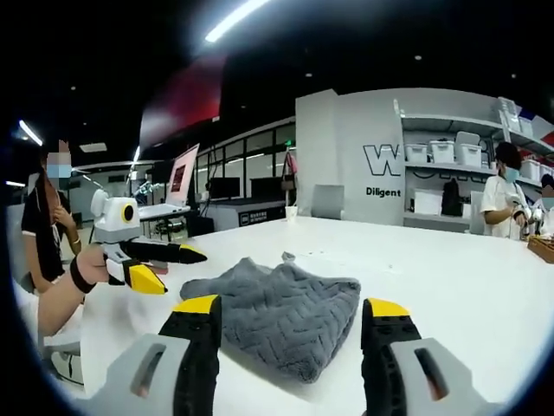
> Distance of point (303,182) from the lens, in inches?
110.9
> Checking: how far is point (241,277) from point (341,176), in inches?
101.1
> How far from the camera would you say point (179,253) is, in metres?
0.246
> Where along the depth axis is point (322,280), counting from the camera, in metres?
0.250
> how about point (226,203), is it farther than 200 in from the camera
Nope.
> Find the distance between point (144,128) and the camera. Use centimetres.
63.9
